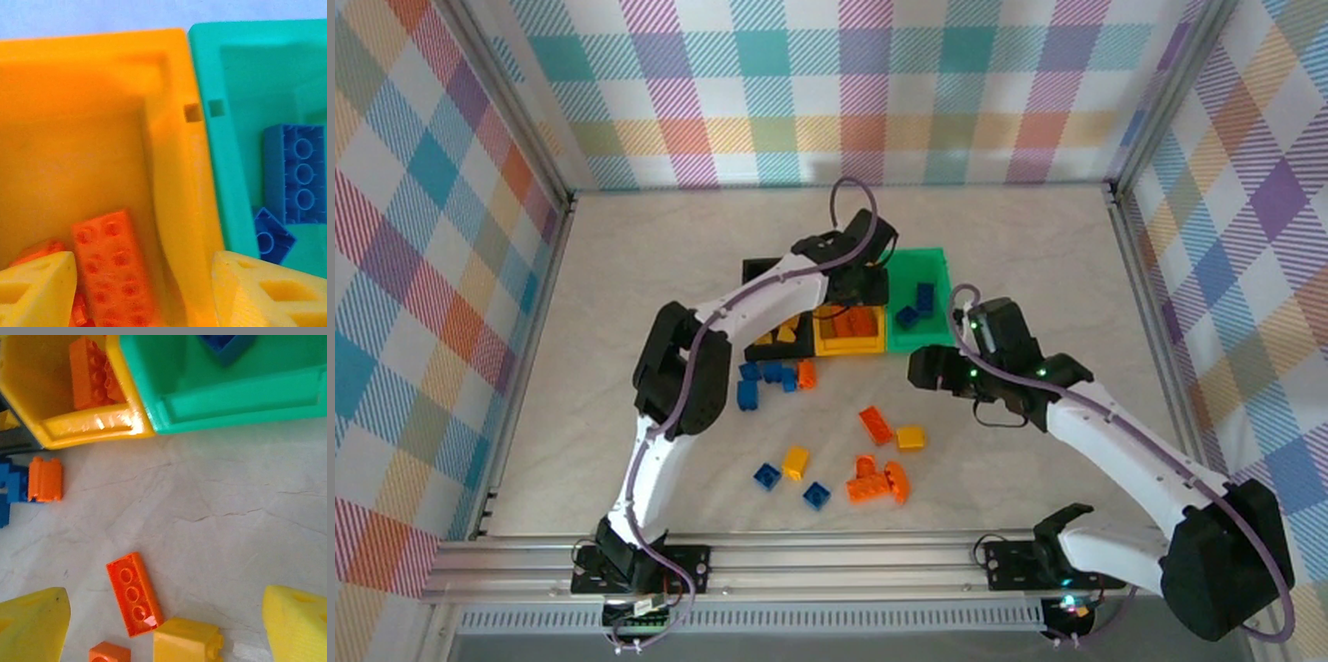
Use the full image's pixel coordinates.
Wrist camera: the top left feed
- the orange lego at 112,262 camera distance: 14.5 centimeters
- the orange lego at 112,262 side-to-side offset: Left: 1.6 centimeters
